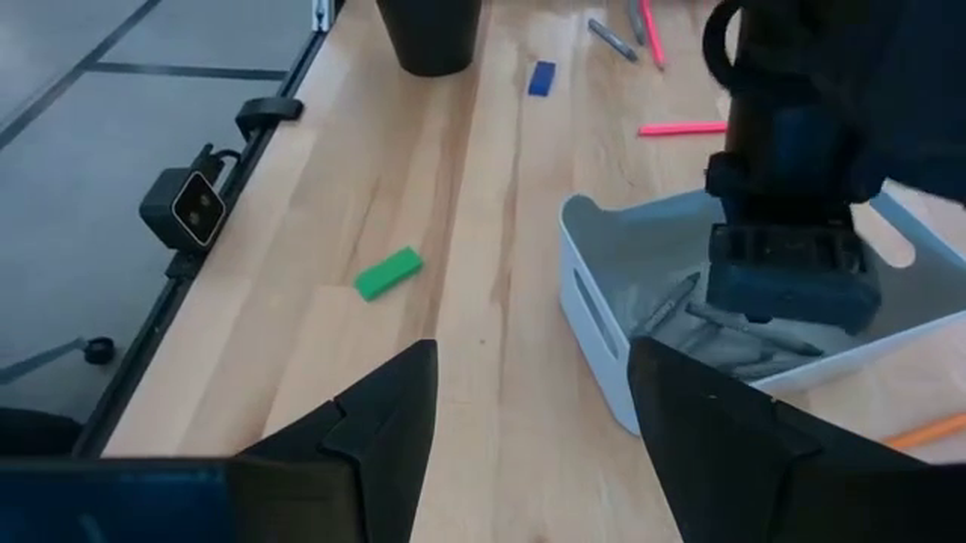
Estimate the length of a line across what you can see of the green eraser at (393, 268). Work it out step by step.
Real span ≈ 5.0 cm
Opposite edges: (358, 291), (417, 254)
Apparent span = sqrt((417 - 358)^2 + (291 - 254)^2) = 70 px
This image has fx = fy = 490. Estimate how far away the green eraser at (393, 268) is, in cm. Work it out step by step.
Depth = focal length * real span / apparent span = 490 * 5.0 / 70 = 35.0 cm
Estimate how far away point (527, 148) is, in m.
0.436
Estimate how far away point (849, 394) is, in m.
0.297
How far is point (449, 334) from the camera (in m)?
0.328
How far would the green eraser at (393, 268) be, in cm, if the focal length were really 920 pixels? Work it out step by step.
Depth = focal length * real span / apparent span = 920 * 5.0 / 70 = 65.7 cm
